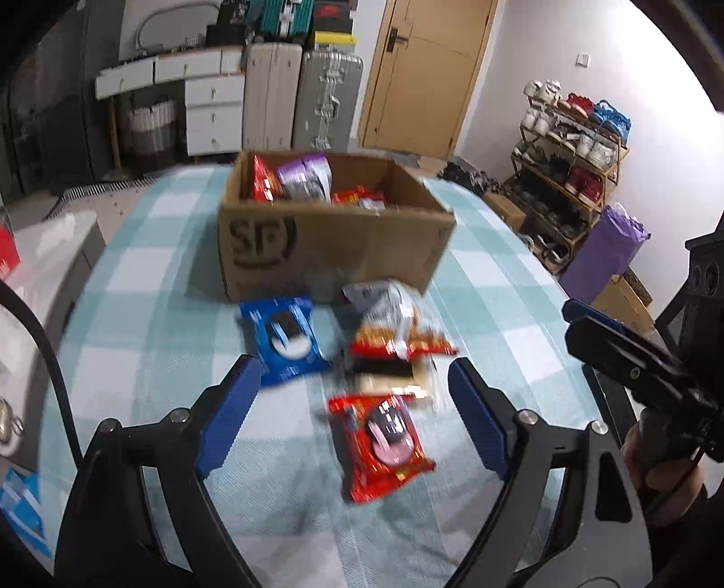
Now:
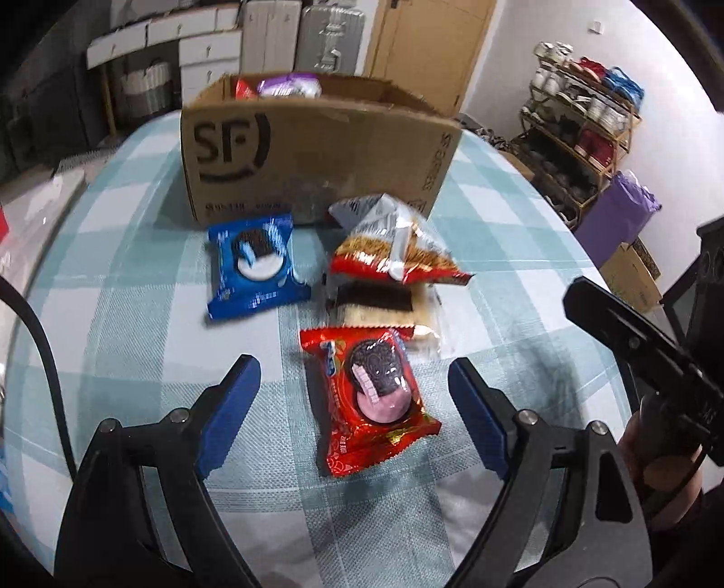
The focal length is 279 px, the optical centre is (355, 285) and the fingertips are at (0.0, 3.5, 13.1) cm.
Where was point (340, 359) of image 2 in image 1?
[360, 420]
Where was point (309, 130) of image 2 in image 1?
[329, 230]
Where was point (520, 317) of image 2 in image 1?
[505, 374]
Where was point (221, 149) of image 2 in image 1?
[254, 244]
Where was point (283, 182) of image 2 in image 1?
[305, 271]
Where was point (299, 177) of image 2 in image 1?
[319, 265]
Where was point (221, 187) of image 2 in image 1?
[251, 271]
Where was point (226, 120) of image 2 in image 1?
[258, 220]
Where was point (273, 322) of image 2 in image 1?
[302, 389]
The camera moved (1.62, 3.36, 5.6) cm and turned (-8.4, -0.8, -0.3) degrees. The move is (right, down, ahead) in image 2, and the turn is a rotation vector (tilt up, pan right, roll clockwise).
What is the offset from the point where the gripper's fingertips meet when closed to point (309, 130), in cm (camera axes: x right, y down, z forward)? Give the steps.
In image 1: (329, 230)
Lens distortion: too large to triangulate
Depth: about 19.4 cm
Right of the camera: about -3.7 cm
Down from the camera: about -12.3 cm
Offset = (right, down, depth) - fingertips = (-3.7, -12.3, 19.4) - (0.0, 3.5, 13.1) = (-3.7, -15.8, 6.3) cm
Between the fingers? no
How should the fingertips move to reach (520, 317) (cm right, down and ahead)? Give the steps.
In image 1: (505, 374)
Lens distortion: too large to triangulate
Depth: about 27.0 cm
Right of the camera: about 18.4 cm
Down from the camera: about 3.6 cm
Offset = (right, down, depth) - fingertips = (18.4, 3.6, 27.0) - (0.0, 3.5, 13.1) = (18.4, 0.1, 13.9) cm
Between the fingers? no
